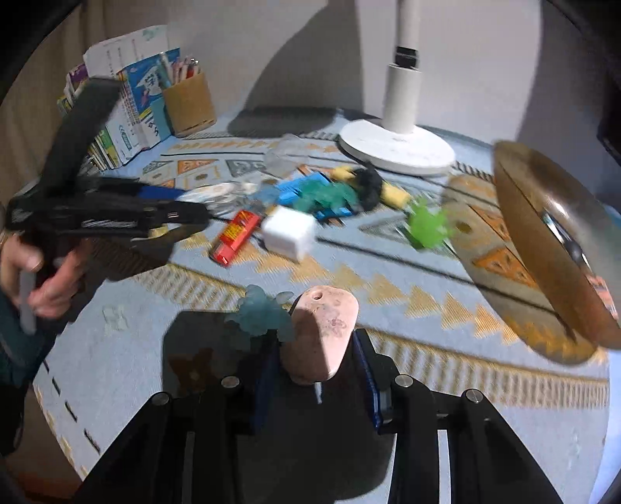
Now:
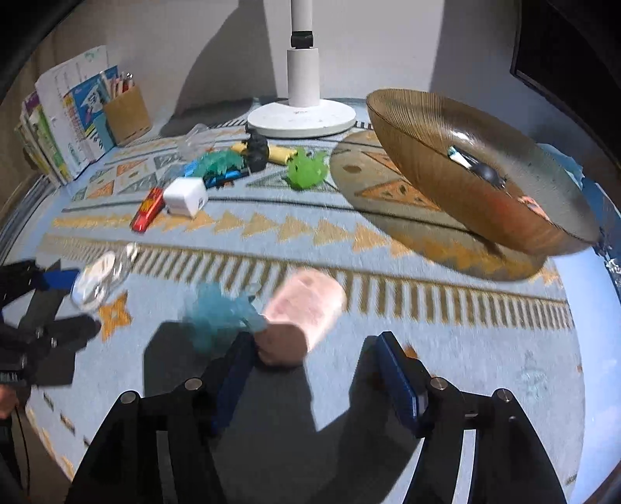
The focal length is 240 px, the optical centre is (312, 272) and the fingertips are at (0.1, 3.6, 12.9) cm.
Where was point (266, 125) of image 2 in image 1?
[364, 149]
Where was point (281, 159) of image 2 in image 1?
[394, 202]
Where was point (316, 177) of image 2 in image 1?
[439, 237]
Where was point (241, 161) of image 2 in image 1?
[353, 198]
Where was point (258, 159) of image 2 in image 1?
[373, 199]
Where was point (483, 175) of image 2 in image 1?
[571, 252]
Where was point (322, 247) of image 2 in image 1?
[450, 330]
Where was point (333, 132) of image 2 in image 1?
[436, 172]
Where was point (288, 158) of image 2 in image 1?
[406, 204]
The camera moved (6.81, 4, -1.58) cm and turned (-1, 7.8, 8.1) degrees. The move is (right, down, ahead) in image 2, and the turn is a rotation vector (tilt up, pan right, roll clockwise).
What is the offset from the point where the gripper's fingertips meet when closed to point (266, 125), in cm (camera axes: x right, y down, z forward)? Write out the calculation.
Match in image 1: (364, 149)
Lens distortion: too large to triangulate
Estimated depth ≈ 26.2 cm
Right of the camera ≈ -6.0 cm
Down from the camera ≈ -19.1 cm
Offset = (right, down, depth) - fingertips = (-6.0, -19.1, 26.2) - (0.1, 3.6, 12.9) = (-6.1, -22.7, 13.3) cm
Would the fingertips close on that exact spot? no
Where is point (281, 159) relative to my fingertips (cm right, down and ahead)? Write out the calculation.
Match in image 1: (394, 202)
Lens distortion: too large to triangulate
Estimated depth ≈ 21.9 cm
Right of the camera ≈ -3.1 cm
Down from the camera ≈ -11.3 cm
Offset = (right, down, depth) - fingertips = (-3.1, -11.3, 21.9) - (0.1, 3.6, 12.9) = (-3.2, -14.9, 9.0) cm
Would the fingertips close on that exact spot? no
